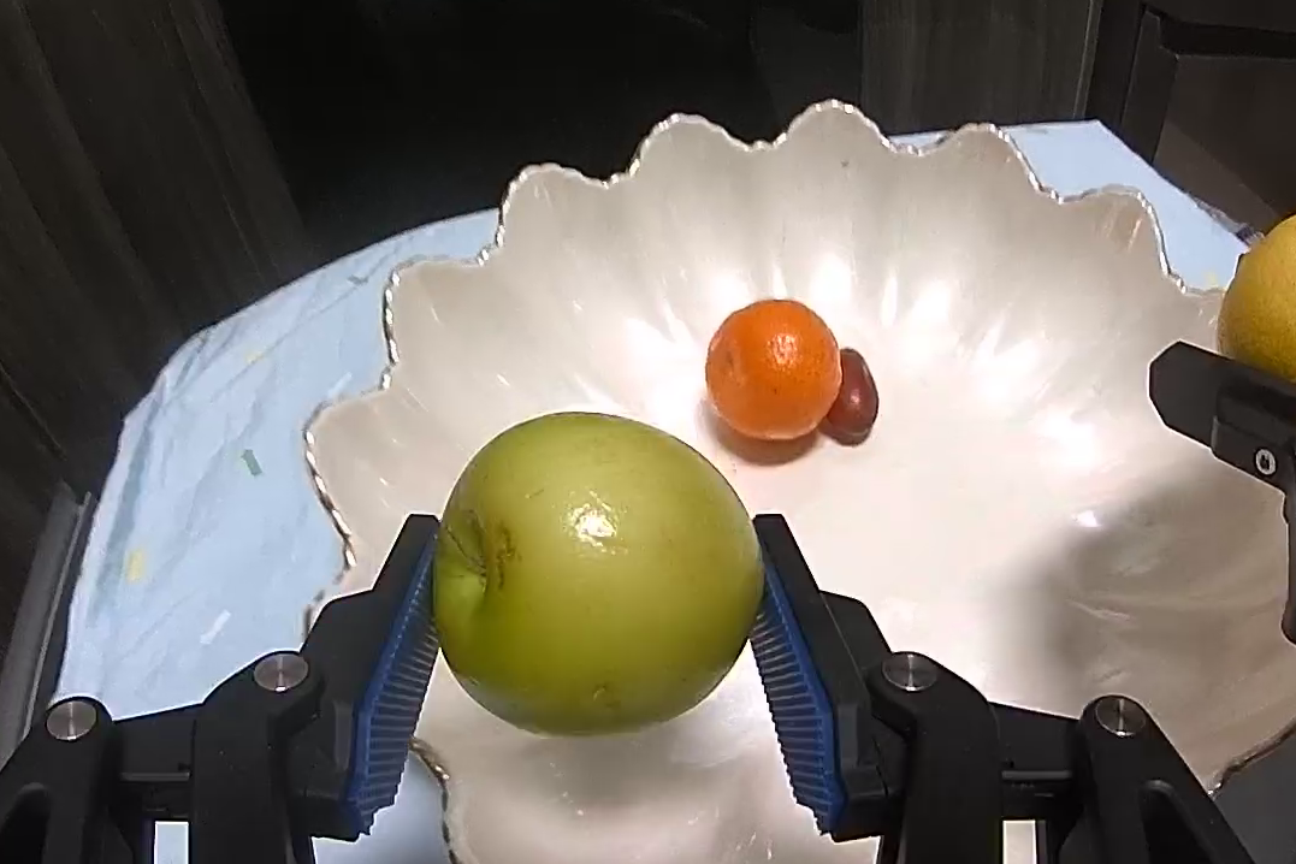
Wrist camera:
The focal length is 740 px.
Moving the dark red grape so it sits at the green apple: farther from the camera, or closer to the camera?
Answer: Closer.
camera-relative depth of the small orange tangerine versus the green apple: closer or farther?
Answer: Farther.
Considering the location of the small orange tangerine seen at (774, 370), what displacement along the camera's left/right, up/down and forward/back would the white scalloped bowl seen at (964, 249) need to reach it? Round it.
Answer: 4 inches left; 2 inches down; 2 inches back.
Would the green apple turn out too wide for fingers spreading to 1.1 inches? True or false?
Answer: True.
Which horizontal direction does the dark red grape take toward the green apple in this image, right or left?
Answer: Left.
